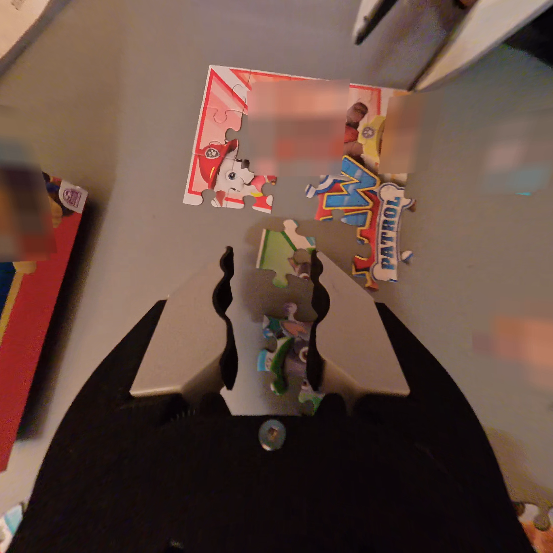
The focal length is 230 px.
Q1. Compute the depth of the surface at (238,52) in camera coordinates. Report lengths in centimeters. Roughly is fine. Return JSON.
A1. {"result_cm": 19}

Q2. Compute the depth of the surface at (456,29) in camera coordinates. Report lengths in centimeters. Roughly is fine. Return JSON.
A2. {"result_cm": 8}

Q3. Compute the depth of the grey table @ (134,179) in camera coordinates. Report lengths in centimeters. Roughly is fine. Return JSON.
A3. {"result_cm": 18}

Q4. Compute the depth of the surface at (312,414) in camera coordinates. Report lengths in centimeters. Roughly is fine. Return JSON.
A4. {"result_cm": 16}

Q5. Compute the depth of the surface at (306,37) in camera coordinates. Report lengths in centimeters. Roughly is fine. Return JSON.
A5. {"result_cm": 19}

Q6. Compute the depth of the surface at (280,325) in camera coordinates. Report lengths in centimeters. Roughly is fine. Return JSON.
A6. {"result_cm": 17}

